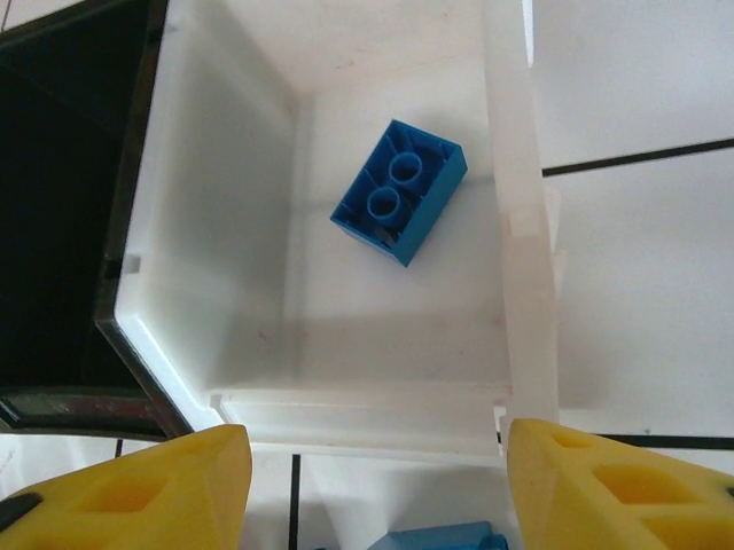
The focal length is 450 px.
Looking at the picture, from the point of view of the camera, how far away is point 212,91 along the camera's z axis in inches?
6.49

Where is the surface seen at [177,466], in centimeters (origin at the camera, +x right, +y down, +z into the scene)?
(-3.0, 3.0, 7.2)

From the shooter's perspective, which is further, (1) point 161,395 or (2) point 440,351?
(2) point 440,351

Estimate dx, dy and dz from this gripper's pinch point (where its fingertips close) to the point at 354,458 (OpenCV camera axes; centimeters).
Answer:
(-0.7, 3.6, 8.4)

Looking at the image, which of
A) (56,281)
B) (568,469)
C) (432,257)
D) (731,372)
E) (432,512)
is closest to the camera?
(568,469)

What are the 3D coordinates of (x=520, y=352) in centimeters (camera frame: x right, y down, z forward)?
(3.8, 1.8, 11.2)

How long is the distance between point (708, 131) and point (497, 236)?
3.21 inches

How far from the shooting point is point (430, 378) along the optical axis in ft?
0.565

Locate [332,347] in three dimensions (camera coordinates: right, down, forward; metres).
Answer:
(-0.014, 0.028, 0.189)

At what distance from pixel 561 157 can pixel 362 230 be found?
0.273 ft

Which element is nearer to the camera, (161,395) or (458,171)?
(161,395)

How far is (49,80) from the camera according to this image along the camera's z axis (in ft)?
0.727

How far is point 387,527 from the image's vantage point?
16.6cm

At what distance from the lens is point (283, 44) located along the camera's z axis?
20.1 cm

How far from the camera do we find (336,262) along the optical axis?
0.198m

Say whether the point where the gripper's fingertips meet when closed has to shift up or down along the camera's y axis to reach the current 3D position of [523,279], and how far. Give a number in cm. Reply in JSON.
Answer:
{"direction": "up", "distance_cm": 3.5}

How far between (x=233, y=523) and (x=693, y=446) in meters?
0.138

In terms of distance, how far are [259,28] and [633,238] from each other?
17.1 cm

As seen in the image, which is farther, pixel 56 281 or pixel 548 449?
pixel 56 281

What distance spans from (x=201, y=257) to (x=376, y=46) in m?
0.126

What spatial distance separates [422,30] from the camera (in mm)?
194

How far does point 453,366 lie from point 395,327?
2.8 cm

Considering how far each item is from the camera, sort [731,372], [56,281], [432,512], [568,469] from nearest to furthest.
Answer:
[568,469] → [731,372] → [432,512] → [56,281]

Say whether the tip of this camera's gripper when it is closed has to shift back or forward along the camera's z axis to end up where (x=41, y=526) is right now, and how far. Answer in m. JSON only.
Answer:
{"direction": "back", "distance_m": 0.036}

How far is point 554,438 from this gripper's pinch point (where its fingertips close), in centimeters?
3.5

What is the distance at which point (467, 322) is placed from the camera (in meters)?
0.172

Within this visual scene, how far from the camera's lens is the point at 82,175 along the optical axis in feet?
0.801
